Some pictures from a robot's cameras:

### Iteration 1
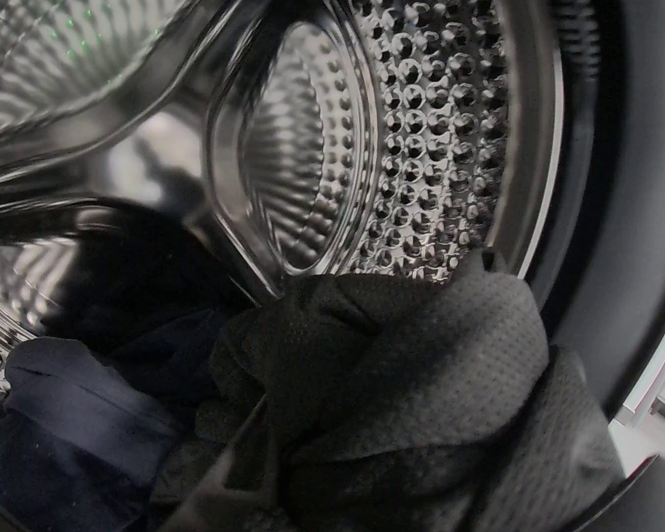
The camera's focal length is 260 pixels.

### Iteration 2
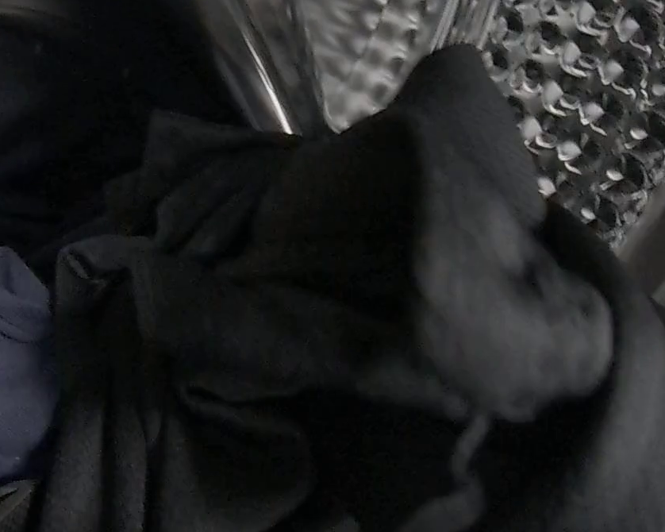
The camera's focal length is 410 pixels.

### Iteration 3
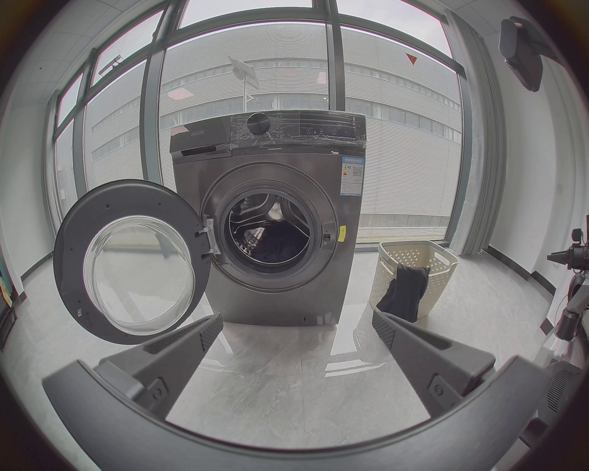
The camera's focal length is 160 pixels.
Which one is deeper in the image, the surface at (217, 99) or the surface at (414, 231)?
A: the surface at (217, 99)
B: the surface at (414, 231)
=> B: the surface at (414, 231)
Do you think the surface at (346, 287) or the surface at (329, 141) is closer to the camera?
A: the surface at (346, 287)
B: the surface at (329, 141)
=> B: the surface at (329, 141)
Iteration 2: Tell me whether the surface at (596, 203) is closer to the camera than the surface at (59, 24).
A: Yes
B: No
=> B: No
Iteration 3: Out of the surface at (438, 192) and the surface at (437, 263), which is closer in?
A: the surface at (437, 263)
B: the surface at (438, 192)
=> A: the surface at (437, 263)
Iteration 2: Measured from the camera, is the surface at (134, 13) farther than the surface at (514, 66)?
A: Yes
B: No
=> B: No
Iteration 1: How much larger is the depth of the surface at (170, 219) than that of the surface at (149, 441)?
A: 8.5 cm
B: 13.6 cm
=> A: 8.5 cm
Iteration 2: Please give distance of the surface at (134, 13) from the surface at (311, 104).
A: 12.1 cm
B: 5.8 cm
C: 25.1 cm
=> A: 12.1 cm
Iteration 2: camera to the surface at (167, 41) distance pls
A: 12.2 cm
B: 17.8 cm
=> B: 17.8 cm
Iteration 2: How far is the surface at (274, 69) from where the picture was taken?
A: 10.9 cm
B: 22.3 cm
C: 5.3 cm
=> B: 22.3 cm
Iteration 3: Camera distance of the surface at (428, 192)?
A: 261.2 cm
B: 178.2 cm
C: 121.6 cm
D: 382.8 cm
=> C: 121.6 cm
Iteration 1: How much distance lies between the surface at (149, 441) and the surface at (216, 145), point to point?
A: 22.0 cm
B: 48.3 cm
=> A: 22.0 cm
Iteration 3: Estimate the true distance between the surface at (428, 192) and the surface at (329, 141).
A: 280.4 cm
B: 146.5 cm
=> B: 146.5 cm
